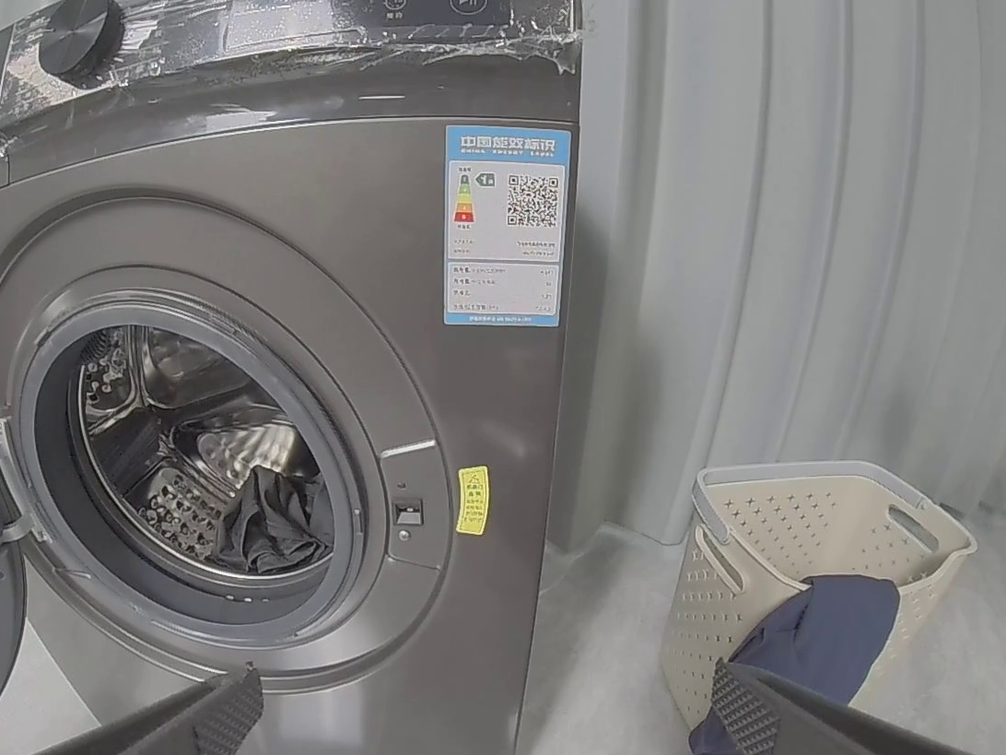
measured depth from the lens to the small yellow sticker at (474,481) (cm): 31.6
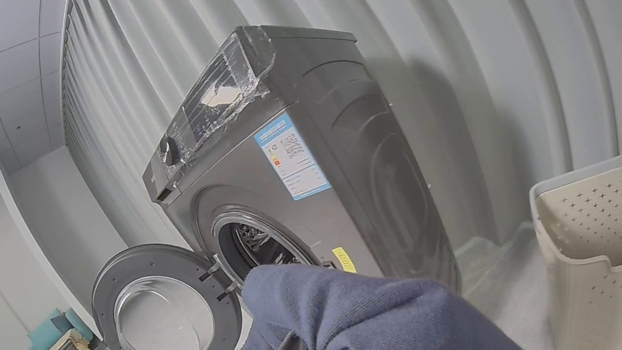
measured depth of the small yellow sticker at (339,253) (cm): 36.6
